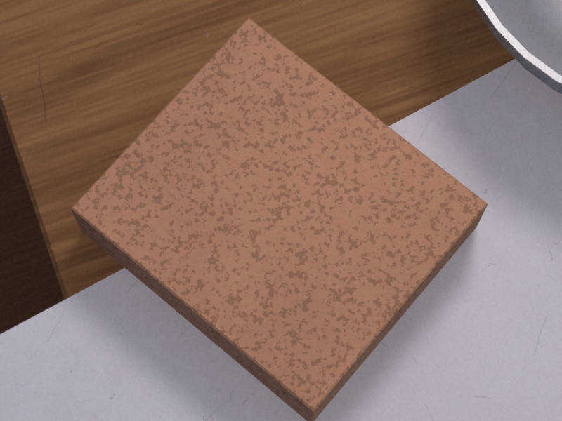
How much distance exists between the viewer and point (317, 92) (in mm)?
579

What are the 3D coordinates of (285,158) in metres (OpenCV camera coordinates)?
(0.002, -0.022, 0.571)

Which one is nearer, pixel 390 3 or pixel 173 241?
pixel 173 241

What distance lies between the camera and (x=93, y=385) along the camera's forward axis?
0.579m

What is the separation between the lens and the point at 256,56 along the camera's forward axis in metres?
0.584

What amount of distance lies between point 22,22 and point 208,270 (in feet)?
0.516

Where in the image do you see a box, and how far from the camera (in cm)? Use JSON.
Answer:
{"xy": [279, 217], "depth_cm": 56.3}

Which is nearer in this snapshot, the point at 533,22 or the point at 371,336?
the point at 371,336

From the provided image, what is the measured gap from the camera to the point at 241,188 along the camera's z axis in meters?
0.567

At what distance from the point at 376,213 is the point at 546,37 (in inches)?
4.82

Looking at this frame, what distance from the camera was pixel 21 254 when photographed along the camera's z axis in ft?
4.377

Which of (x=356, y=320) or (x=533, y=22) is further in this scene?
(x=533, y=22)

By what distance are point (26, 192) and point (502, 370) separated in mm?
847

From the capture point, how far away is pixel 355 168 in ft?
1.868

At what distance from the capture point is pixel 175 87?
2.030 ft

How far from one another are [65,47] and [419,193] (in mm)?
177

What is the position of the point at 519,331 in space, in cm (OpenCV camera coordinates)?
(10.1, 5.1, 58.6)

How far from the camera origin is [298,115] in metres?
0.576
